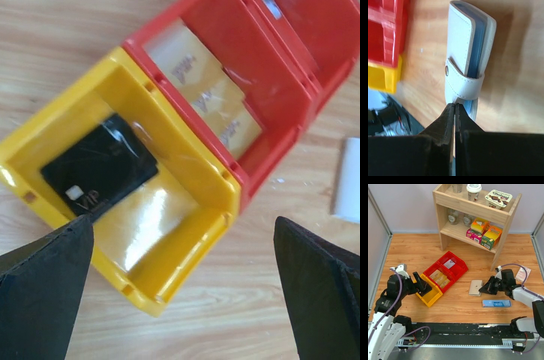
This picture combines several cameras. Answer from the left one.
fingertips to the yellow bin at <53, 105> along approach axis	8.7 cm
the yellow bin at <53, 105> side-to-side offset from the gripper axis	8.3 cm left
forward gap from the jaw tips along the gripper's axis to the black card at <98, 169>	10.8 cm
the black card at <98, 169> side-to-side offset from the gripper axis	7.6 cm left
